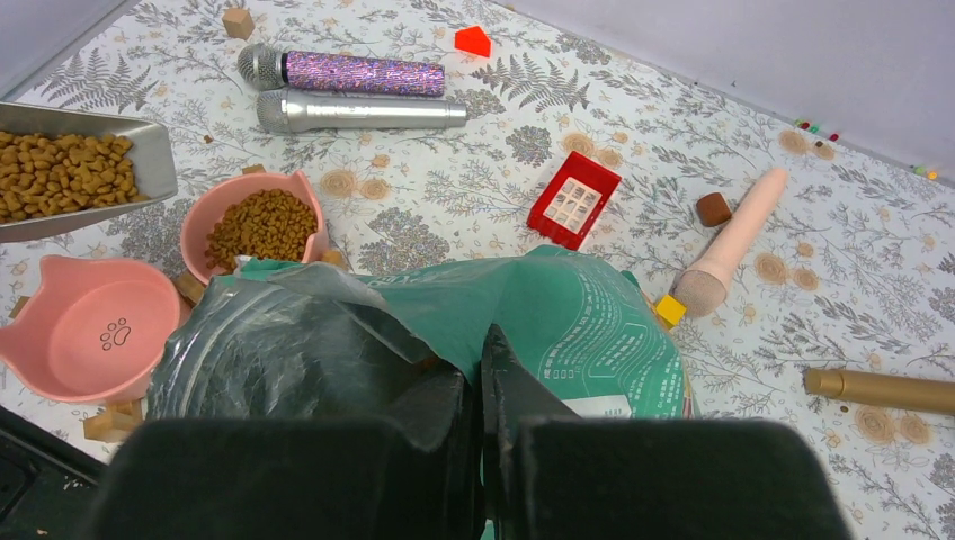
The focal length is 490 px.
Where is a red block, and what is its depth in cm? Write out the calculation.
Location: (565, 210)
Endpoints: (548, 185), (597, 215)
Apparent size = sqrt((597 - 548)**2 + (215 - 185)**2) = 57 px
Physical size ~ 6.6 cm
Distance = focal length * physical size / apparent size = 490 * 6.6 / 57 = 56.7 cm
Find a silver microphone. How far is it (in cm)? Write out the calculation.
Location: (293, 111)
Endpoints: (257, 110), (466, 110)
Apparent size = 466 - 257 = 209 px
Physical size ~ 23.2 cm
Distance = focal length * physical size / apparent size = 490 * 23.2 / 209 = 54.4 cm
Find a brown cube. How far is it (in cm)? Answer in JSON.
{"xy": [714, 213], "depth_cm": 54.8}
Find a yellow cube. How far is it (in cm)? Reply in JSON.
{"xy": [671, 309], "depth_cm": 48.7}
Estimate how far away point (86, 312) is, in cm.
43.2
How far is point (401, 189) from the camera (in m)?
0.547
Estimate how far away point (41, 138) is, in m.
0.265
